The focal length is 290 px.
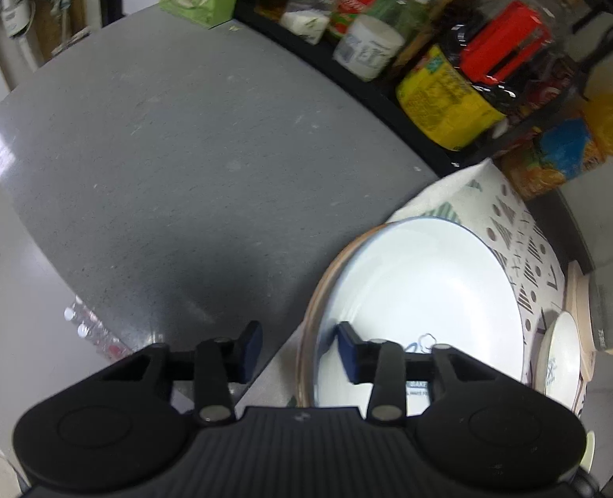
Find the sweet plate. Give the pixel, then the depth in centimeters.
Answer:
[422,302], 20.3 centimeters

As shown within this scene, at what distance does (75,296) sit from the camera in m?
0.14

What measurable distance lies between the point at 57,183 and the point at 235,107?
156mm

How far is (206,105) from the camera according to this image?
0.21 metres

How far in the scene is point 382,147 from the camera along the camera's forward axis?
0.26 metres

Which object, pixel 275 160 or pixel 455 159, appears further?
pixel 455 159

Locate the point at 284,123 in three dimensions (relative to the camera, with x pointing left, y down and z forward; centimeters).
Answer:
(1.8, -10.6, 23.2)

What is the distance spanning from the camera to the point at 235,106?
220 millimetres

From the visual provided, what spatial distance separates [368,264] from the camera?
17.7cm

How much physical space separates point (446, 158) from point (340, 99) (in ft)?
0.40

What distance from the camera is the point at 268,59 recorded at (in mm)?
250

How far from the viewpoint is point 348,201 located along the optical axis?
0.23 meters

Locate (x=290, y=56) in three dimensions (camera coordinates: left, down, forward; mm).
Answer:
(16, -204, 262)

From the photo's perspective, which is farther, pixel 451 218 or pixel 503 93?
pixel 451 218

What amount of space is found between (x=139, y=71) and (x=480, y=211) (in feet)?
1.25

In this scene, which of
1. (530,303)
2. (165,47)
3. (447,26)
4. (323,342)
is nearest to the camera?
(323,342)

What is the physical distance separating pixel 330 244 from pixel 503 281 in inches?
5.88

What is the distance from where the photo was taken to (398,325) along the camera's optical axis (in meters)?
0.19
